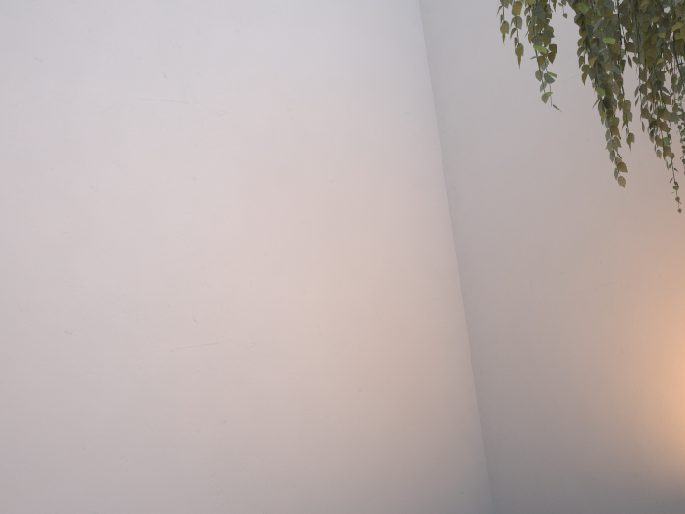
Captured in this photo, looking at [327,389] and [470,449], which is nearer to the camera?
[327,389]

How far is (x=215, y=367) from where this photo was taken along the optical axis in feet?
9.89

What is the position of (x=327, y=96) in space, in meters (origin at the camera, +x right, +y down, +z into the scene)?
(-0.07, -0.68, 3.55)

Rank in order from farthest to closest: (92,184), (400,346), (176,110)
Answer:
(400,346) → (176,110) → (92,184)

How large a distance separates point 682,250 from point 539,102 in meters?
0.95

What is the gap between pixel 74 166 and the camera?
288cm

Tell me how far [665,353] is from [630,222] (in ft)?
1.76

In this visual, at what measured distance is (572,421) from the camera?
3300 millimetres

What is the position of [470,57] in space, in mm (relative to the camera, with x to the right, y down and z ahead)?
(572, -920, 3744)

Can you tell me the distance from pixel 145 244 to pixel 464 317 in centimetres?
151

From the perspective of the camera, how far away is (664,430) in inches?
116

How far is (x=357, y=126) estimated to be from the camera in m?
3.63

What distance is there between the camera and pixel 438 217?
3.81m

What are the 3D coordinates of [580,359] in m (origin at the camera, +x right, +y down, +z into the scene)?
(0.99, 0.43, 3.27)

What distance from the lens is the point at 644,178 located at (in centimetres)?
301

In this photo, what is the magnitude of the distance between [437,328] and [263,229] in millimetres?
943

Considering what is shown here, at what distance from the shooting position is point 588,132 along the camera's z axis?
3221 millimetres

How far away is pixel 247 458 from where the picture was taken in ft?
9.89

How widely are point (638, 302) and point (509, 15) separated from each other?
4.65 ft

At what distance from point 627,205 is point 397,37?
4.72 feet

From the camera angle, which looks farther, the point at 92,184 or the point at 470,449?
the point at 470,449

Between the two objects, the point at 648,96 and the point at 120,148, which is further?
the point at 120,148

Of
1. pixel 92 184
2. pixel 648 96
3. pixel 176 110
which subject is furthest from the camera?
pixel 176 110
